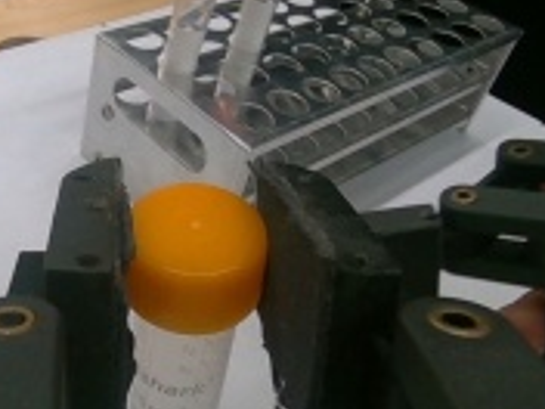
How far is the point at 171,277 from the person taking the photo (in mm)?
93

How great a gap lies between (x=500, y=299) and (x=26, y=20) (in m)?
0.367

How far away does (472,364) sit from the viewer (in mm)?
64

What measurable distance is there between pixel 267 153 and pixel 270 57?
0.069 metres

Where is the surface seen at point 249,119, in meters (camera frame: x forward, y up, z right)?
(0.288, 0.036, -0.011)

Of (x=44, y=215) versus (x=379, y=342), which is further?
(x=44, y=215)

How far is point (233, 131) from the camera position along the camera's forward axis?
279 mm

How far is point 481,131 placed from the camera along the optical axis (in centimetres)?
48.9

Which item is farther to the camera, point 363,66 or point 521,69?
point 521,69

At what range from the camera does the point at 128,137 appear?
32.0 cm

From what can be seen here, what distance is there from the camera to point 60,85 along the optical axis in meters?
0.397

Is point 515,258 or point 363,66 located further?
point 363,66

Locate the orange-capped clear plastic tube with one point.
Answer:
[184, 348]

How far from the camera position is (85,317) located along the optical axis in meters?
0.072

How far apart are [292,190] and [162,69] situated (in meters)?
0.222

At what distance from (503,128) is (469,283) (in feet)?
0.571

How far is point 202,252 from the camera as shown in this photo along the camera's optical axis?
9.4 cm

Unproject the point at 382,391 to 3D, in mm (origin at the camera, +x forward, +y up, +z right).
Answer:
(72, -19, 11)
